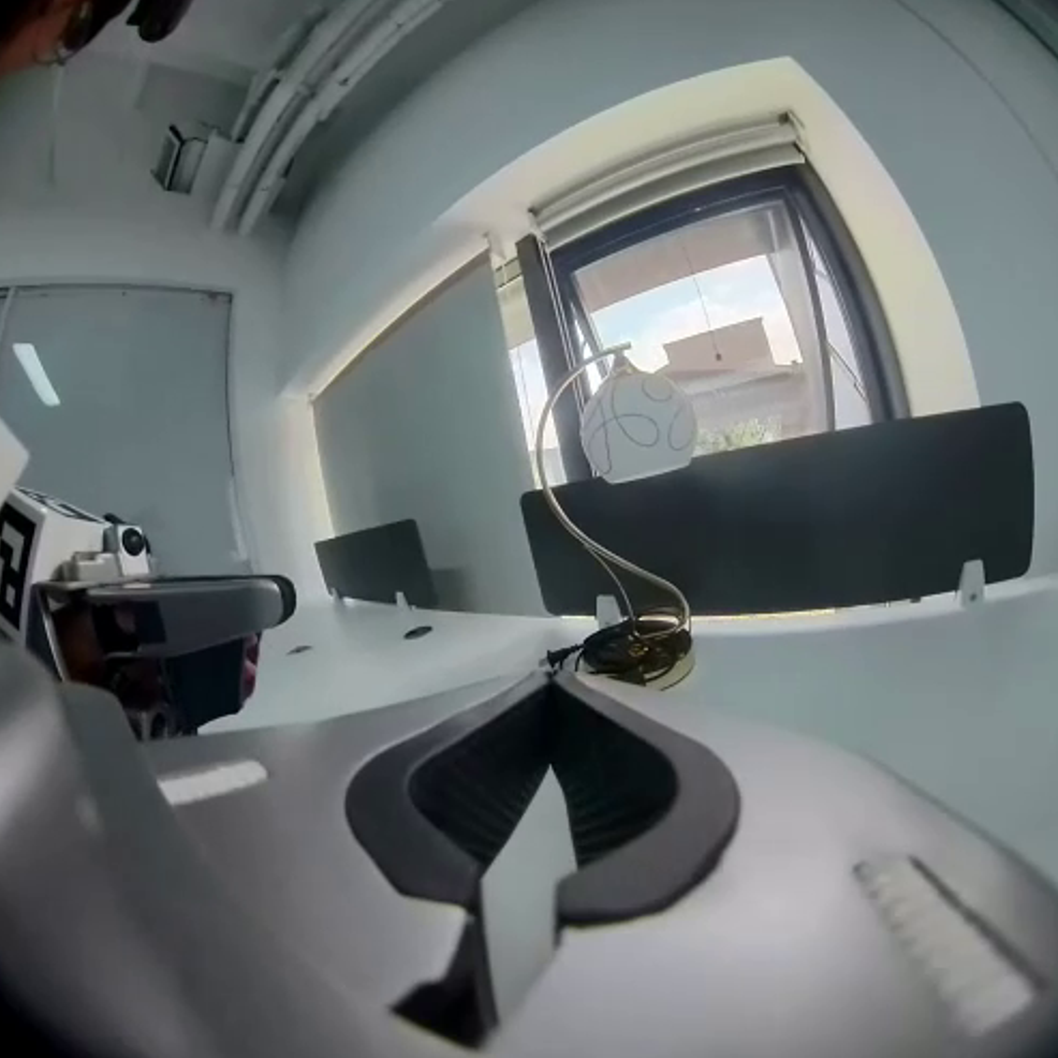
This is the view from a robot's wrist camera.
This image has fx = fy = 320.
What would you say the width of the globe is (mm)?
Approximately 117 millimetres.
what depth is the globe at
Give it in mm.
Approximately 304 millimetres.
